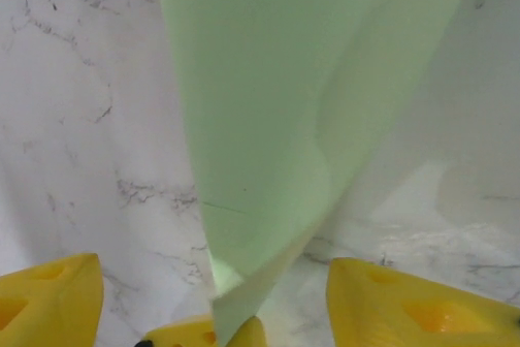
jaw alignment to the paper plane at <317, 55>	0.03 m right and 0.04 m up
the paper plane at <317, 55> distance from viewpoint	0.10 m
